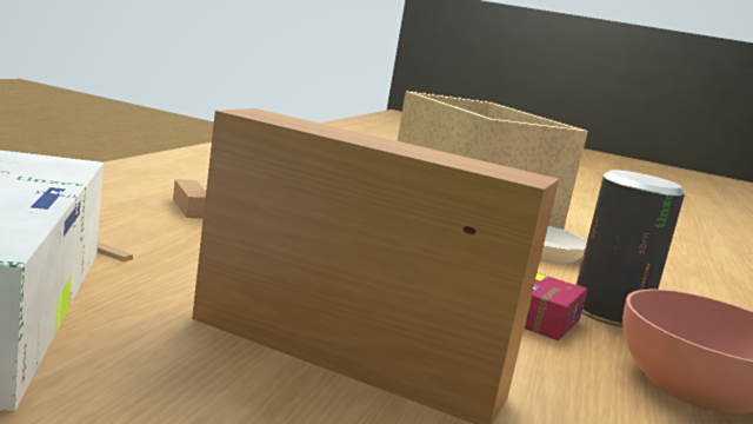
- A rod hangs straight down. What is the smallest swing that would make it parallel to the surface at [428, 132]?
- 0 degrees
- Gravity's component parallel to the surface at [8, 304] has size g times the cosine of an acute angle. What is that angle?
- 0 degrees
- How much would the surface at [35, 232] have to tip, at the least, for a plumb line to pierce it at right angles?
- 0 degrees
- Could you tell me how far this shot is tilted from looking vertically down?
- 76 degrees
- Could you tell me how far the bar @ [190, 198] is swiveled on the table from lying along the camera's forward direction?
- 29 degrees
